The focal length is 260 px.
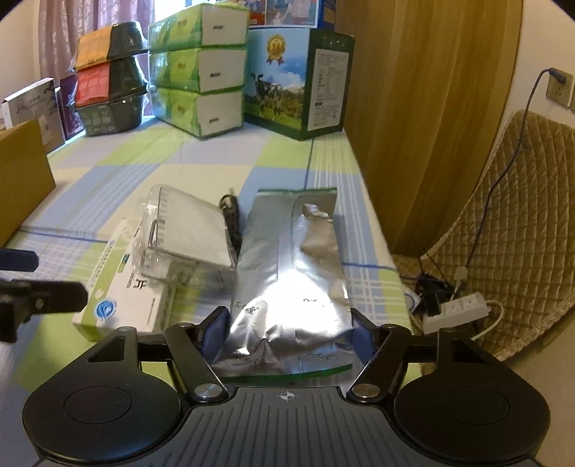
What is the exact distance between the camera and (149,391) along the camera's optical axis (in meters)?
0.052

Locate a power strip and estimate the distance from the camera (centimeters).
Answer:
(460, 309), 47.4 centimeters

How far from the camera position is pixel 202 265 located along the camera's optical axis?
17.2cm

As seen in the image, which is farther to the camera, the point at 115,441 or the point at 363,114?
the point at 363,114

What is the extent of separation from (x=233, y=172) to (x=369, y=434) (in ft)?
1.138

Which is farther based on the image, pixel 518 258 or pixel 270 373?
pixel 518 258

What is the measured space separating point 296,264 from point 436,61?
0.632 metres

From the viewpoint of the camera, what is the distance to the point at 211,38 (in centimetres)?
31.8

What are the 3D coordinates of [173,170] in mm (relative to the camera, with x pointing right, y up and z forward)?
(-162, 112, 349)

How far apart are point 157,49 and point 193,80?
0.191 meters

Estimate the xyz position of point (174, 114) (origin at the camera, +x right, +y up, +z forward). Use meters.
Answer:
(-0.227, 0.270, 0.460)

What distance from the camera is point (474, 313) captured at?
44.9 centimetres

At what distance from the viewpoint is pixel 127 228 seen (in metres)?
0.217

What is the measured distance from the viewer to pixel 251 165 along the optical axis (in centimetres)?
36.4

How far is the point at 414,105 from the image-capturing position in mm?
525

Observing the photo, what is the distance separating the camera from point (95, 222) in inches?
10.15

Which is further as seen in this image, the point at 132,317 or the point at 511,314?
the point at 511,314

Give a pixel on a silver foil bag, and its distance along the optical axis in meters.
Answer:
[288,273], 0.142 meters

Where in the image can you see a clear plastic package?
(187, 226)

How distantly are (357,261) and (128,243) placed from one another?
0.670 feet
